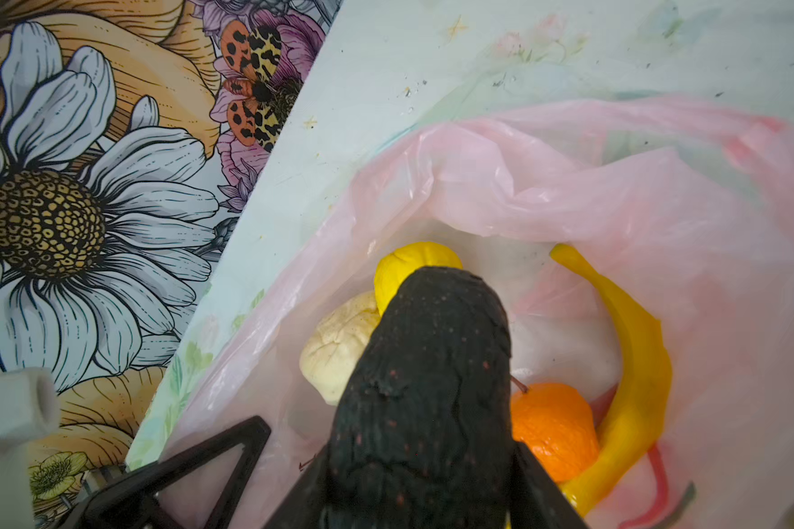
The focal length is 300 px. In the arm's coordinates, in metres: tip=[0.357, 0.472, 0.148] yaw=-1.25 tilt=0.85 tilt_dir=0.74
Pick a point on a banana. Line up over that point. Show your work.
Banana: at (642, 365)
Going straight down, the gripper lands at: (420, 460)
Gap right in the image ≈ 0.081 m
Gap up in the image ≈ 0.029 m
Image right, in the arm's axes = (cos(yaw), sin(yaw)) = (cos(-1.25), sin(-1.25)) = (0.315, -0.949)
Image up, in the arm's axes = (-sin(yaw), cos(yaw)) = (0.949, 0.315)
Move = gap right * image right + gap up * image up = 0.081 * (0.315, -0.949) + 0.029 * (0.949, 0.315) = (0.053, -0.068) m
Goal = tip + move = (0.357, 0.472) + (0.053, -0.068) = (0.410, 0.404) m
Distance to move = sqrt(0.053^2 + (-0.068)^2) = 0.086 m
Lined up before the move (within 0.02 m)? 0.086 >= 0.02, so no
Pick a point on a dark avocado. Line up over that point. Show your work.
Dark avocado: at (425, 383)
Going straight down, the gripper lands at: (420, 460)
Gap right in the image ≈ 0.012 m
Gap up in the image ≈ 0.021 m
Image right, in the arm's axes = (cos(yaw), sin(yaw)) = (cos(-1.25), sin(-1.25)) = (0.315, -0.949)
Image up, in the arm's axes = (-sin(yaw), cos(yaw)) = (0.949, 0.315)
Move = gap right * image right + gap up * image up = 0.012 * (0.315, -0.949) + 0.021 * (0.949, 0.315) = (0.024, -0.005) m
Goal = tip + move = (0.357, 0.472) + (0.024, -0.005) = (0.381, 0.467) m
Distance to move = sqrt(0.024^2 + (-0.005)^2) = 0.025 m
Lined up before the move (within 0.02 m)? 0.025 >= 0.02, so no
